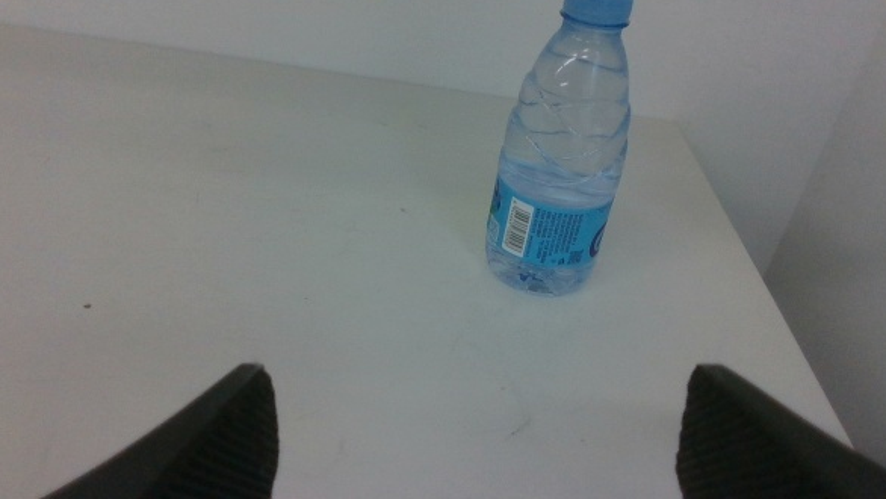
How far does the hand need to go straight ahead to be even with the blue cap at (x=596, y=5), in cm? 22.2
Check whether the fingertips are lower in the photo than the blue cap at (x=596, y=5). yes
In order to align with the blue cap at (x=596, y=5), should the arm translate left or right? right
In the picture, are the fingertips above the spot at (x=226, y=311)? no
